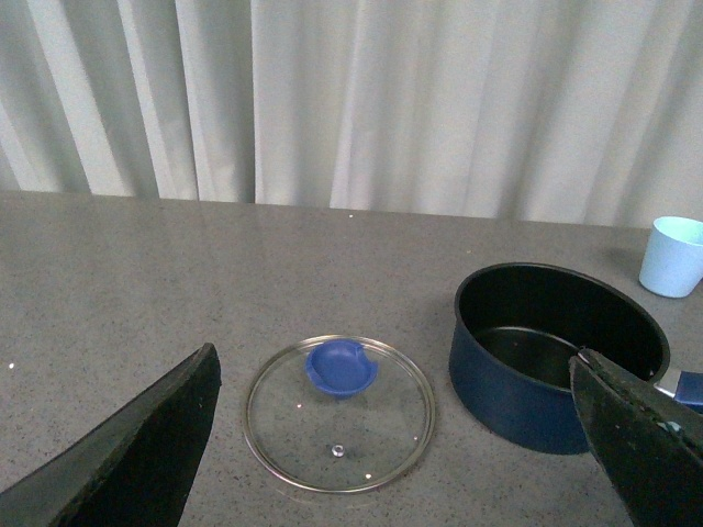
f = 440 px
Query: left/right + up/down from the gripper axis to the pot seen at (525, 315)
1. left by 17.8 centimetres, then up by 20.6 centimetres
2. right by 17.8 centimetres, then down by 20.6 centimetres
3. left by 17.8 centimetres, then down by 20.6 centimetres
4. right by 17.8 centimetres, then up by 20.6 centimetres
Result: 2
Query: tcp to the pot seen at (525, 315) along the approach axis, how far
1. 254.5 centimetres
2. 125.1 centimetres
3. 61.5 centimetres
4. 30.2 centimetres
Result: 4
